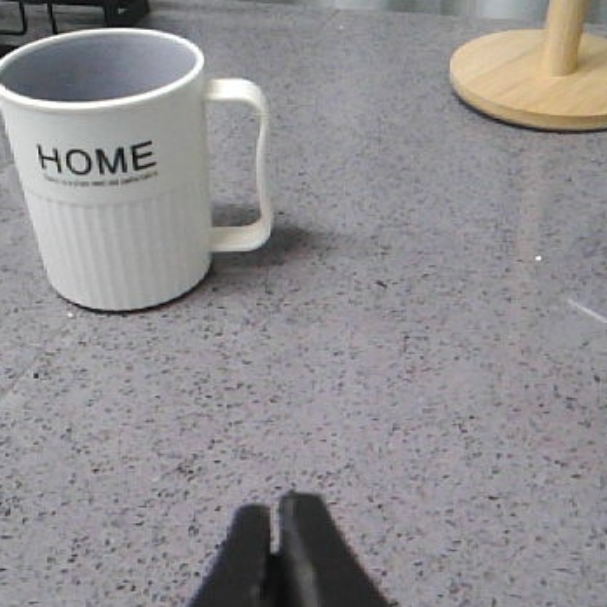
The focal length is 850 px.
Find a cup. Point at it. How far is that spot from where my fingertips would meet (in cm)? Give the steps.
Where the fingertips would meet: pixel (282, 562), depth: about 11.7 cm
Cup: pixel (102, 105), depth: about 28.8 cm
Ahead = object depth - fingertip depth = 28.8 - 11.7 = 17.1 cm
Right of the fingertips: about -6.0 cm
Down from the fingertips: about -10.7 cm
Distance = sqrt(ahead^2 + right^2 + down^2) = sqrt(17.1^2 + (-6.0)^2 + (-10.7)^2) = 21.0 cm
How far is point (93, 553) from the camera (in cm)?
26.0
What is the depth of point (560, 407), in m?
0.304
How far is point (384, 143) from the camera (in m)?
0.473
